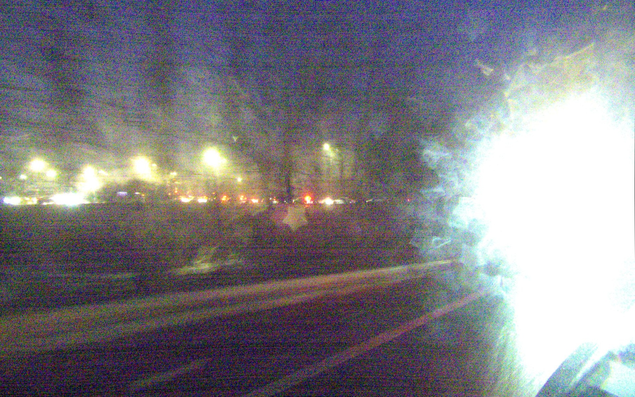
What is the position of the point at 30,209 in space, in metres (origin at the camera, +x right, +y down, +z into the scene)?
(-5.11, 0.25, 5.93)

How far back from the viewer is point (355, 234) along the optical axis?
33.8ft

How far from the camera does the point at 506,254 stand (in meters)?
8.33

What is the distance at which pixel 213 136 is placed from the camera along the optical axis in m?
13.7

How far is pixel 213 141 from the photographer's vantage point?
41.7 feet

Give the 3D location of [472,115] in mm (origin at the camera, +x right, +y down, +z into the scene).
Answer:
(8705, -4137, 17924)

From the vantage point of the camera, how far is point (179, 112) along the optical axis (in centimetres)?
744

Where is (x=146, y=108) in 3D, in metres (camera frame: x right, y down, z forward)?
(-3.23, -1.60, 6.35)

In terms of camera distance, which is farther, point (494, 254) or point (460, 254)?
point (460, 254)

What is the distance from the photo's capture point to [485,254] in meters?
7.77

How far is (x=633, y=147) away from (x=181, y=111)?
237 feet

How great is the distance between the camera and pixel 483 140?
57.1 ft

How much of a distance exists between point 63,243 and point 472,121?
18.1m

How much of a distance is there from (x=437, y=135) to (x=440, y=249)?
5.88 metres

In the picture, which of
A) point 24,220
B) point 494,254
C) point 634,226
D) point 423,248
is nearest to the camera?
point 24,220

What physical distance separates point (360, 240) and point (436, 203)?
627cm

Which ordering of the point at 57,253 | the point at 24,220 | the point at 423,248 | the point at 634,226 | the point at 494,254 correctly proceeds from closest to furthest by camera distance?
the point at 24,220 → the point at 494,254 → the point at 423,248 → the point at 57,253 → the point at 634,226

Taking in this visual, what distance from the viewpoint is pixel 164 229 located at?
958cm

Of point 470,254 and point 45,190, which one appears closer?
point 45,190

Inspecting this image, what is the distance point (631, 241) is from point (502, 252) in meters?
6.16

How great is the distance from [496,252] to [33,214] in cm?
1000

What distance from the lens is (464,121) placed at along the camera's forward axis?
17038 millimetres
